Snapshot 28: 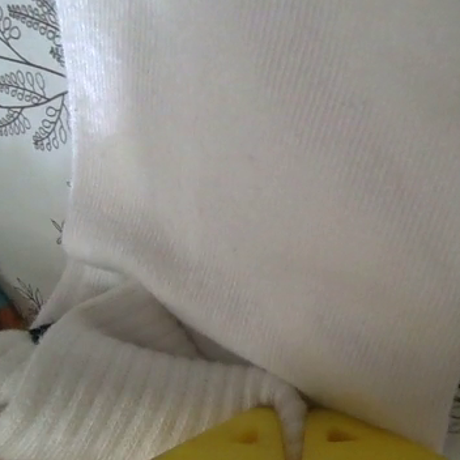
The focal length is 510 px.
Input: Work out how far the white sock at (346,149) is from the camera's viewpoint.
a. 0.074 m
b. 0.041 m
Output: a
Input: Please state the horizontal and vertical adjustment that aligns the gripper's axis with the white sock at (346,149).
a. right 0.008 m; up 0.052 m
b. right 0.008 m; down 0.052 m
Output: a
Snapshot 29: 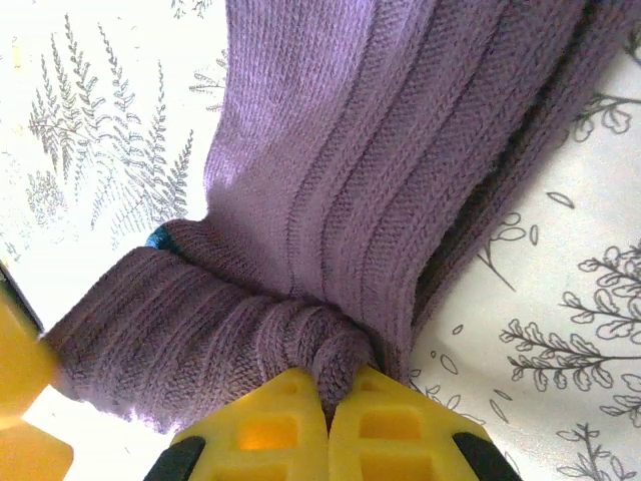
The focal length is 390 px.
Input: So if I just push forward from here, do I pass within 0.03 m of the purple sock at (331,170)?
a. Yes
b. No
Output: b
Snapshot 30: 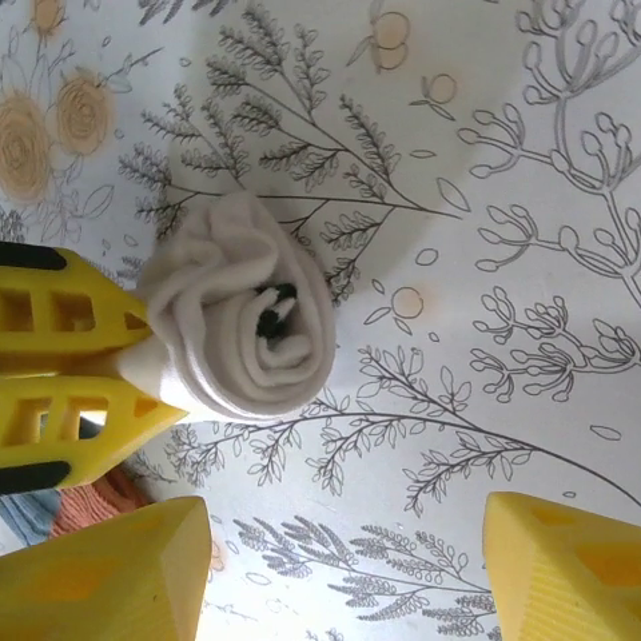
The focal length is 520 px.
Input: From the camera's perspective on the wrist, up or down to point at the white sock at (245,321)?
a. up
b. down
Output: a
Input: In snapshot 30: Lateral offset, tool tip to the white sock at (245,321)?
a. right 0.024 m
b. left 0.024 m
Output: b
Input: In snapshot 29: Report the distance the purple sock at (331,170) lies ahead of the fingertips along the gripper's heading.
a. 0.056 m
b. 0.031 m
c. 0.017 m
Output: c
